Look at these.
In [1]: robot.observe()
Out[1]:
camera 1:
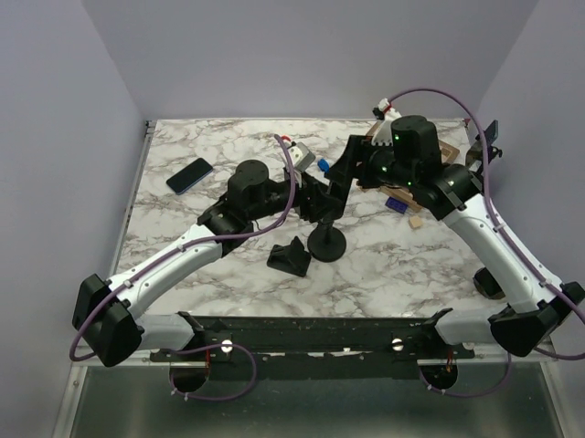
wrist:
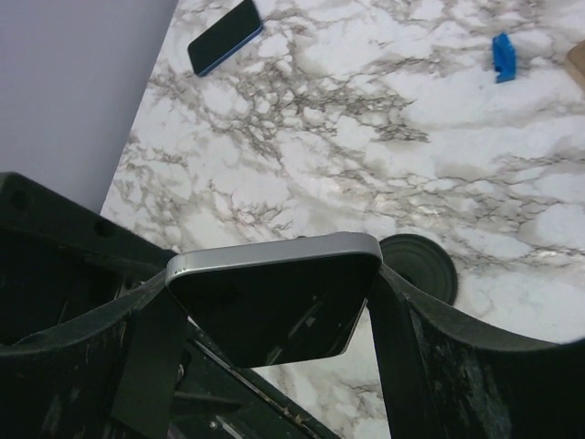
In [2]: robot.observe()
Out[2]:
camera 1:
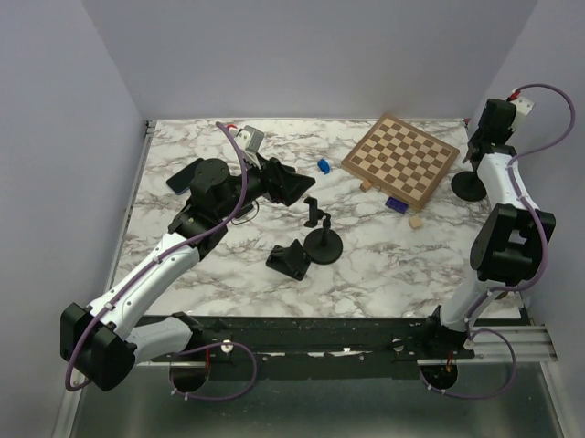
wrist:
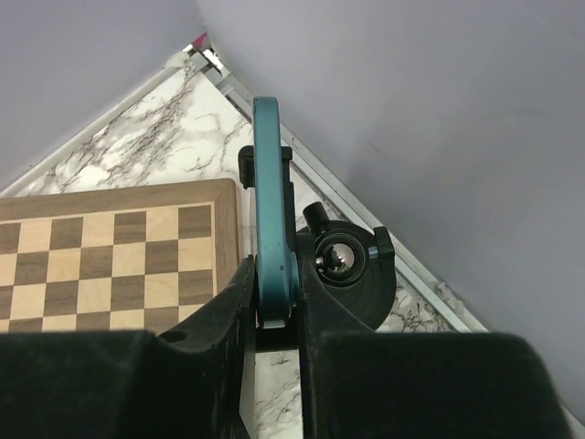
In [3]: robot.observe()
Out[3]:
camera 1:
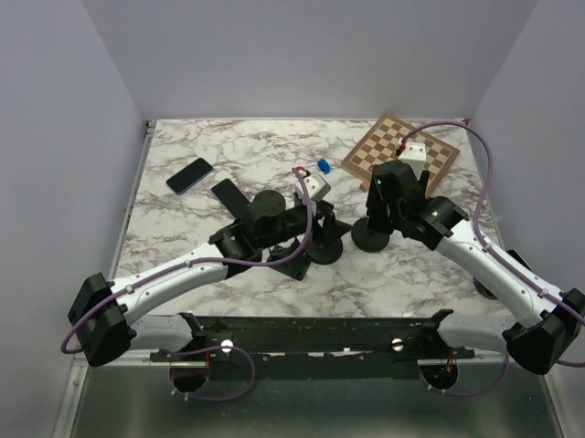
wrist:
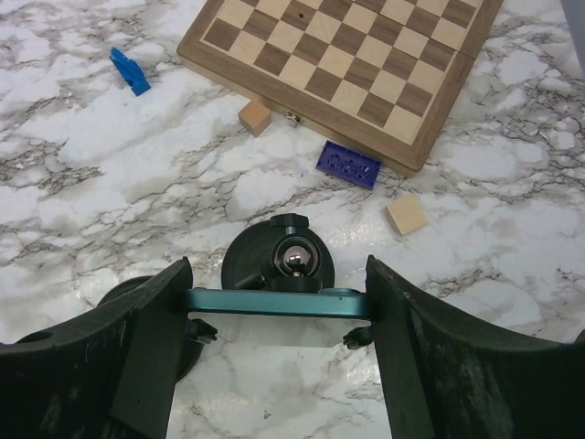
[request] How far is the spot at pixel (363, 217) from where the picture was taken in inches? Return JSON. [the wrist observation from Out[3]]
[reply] {"result_in": 15.0}
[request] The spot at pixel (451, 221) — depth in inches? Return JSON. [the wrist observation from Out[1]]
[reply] {"result_in": 16.1}
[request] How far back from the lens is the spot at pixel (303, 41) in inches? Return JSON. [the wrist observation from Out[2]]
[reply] {"result_in": 10.4}
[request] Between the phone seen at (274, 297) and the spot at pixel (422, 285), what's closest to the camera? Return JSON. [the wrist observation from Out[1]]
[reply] {"result": "phone seen at (274, 297)"}
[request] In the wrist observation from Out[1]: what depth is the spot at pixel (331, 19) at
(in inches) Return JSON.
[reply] {"result_in": 20.3}
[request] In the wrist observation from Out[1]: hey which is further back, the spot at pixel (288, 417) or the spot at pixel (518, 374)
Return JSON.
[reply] {"result": "spot at pixel (288, 417)"}
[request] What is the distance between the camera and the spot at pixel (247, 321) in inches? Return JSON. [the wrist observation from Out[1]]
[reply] {"result_in": 5.7}
